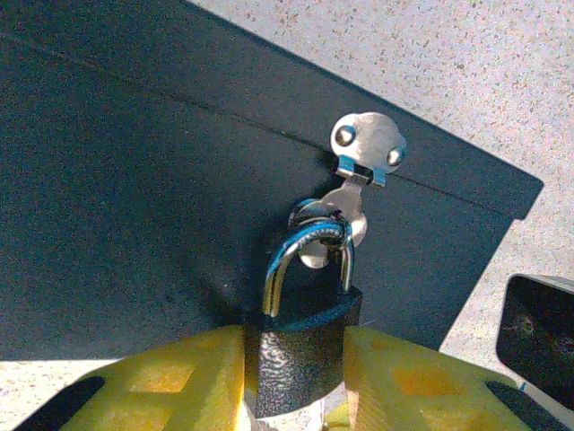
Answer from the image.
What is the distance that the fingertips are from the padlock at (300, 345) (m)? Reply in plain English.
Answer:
Looks like 0.015 m.
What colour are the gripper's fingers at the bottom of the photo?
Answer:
Mostly yellow
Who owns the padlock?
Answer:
The photo can't show who owns the padlock, so I can't tell.
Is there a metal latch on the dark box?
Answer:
Yes, there is
